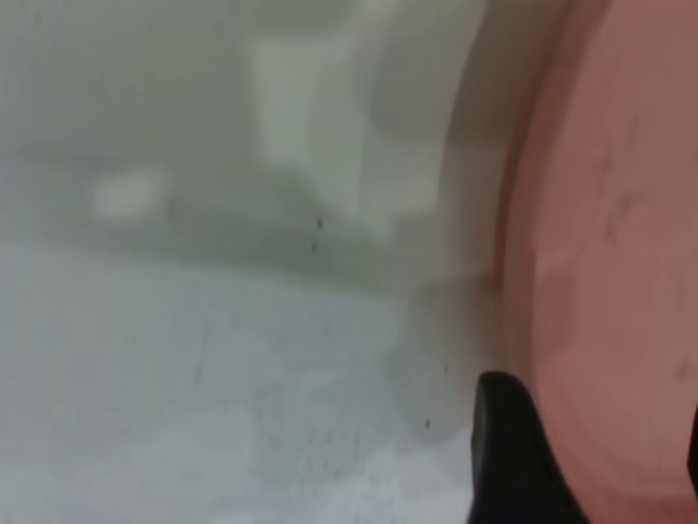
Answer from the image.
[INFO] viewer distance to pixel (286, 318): 14.2 centimeters
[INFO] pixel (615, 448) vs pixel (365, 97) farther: pixel (615, 448)
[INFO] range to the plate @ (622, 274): 16.9 centimeters
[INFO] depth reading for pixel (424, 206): 14.7 centimeters
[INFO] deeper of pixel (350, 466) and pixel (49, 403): pixel (350, 466)
